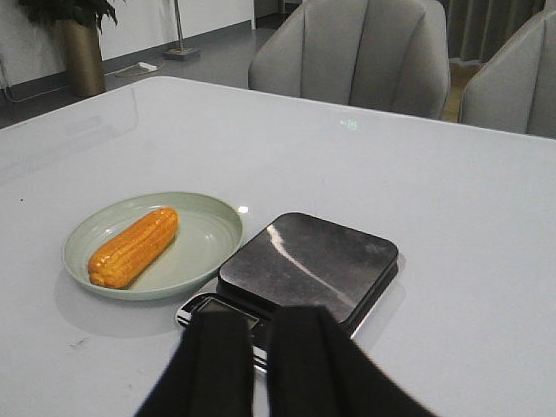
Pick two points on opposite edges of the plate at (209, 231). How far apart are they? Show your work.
Real size ≈ 19.2 cm
Edge pixels: (64, 264), (242, 228)
Size in pixels = √((242 - 64)² + (264 - 228)²) = 182 px
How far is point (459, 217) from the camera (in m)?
0.598
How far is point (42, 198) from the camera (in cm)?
69.6
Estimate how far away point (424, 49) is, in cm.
106.8
